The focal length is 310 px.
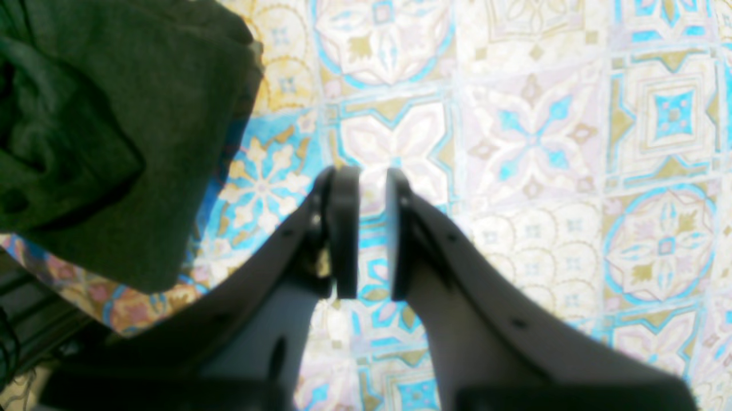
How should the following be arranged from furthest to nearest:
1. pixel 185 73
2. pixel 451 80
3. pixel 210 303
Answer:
pixel 451 80
pixel 185 73
pixel 210 303

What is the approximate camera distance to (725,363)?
0.788ft

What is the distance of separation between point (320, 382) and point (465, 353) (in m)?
0.209

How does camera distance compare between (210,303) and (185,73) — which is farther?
(185,73)

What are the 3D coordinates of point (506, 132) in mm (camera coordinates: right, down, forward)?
(90, -47, 201)

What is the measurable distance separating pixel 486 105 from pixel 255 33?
0.489ft

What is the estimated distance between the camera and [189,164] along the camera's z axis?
0.576 ft

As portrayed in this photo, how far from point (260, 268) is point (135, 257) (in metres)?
0.166

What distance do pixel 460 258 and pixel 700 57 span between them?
24.5 centimetres

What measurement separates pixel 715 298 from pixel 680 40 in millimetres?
187

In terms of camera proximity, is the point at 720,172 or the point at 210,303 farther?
the point at 720,172

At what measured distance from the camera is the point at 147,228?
0.185 m

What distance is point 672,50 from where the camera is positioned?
192 millimetres

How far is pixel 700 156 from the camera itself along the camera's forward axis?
0.672 ft

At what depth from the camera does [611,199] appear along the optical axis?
0.211 m

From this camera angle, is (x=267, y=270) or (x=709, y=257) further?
(x=709, y=257)

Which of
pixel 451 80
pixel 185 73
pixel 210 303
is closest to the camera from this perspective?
pixel 210 303

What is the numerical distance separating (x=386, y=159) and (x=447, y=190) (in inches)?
1.80

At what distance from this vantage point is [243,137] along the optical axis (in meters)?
0.202

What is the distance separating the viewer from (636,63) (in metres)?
0.193

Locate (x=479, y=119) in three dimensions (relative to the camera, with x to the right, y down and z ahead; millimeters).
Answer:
(72, -55, 199)

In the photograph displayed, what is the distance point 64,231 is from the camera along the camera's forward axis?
0.181 m

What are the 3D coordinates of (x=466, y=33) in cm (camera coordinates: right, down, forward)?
(6.1, -10.5, 18.9)
